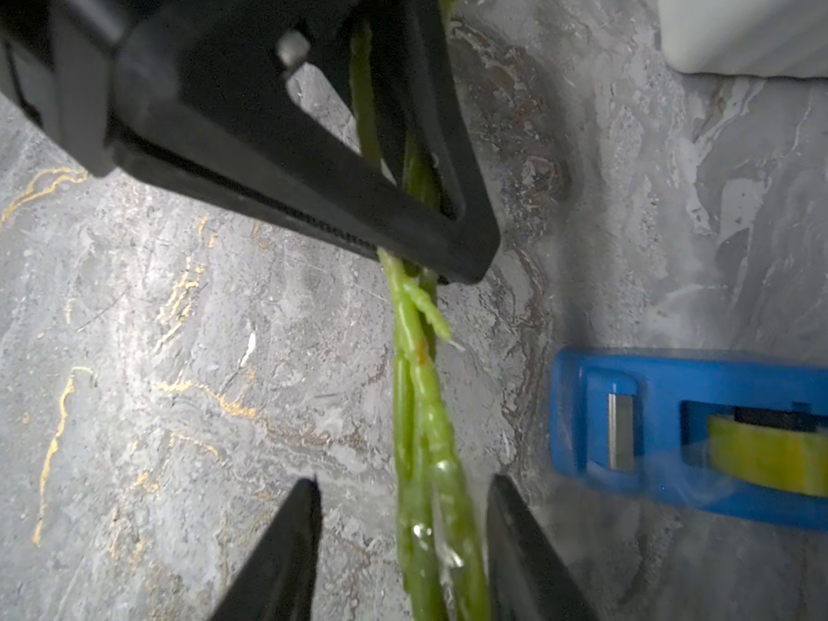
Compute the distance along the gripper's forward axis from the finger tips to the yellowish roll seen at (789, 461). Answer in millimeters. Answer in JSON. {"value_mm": 46}
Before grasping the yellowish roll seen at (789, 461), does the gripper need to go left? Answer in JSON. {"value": false}
